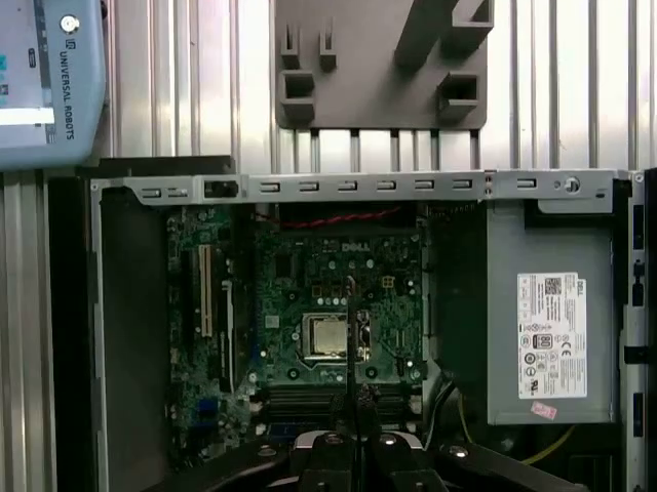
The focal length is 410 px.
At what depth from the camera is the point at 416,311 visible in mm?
391

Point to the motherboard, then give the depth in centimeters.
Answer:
(297, 297), 39.0 centimeters

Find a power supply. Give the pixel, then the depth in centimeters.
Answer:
(548, 308), 24.8 centimeters

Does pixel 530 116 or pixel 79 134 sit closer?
pixel 79 134

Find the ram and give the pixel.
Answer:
[350,354]

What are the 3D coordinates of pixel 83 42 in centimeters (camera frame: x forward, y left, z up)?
(36.2, 21.9, 18.9)

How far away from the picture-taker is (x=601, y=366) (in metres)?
0.248

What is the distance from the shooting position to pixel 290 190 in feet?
0.761

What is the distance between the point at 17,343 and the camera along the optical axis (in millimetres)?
401

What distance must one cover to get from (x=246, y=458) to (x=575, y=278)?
0.747 ft

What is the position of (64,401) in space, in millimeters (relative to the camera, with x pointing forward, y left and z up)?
(236, 154, -88)

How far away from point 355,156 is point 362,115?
0.040m

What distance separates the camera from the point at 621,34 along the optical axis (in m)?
0.398

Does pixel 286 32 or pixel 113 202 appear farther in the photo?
pixel 286 32

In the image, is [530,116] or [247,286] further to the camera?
[530,116]

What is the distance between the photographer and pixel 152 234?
35.8cm

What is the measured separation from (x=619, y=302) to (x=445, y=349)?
0.140m

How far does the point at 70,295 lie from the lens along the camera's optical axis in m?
0.235

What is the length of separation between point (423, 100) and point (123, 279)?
31.1 cm

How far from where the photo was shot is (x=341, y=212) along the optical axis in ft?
0.805
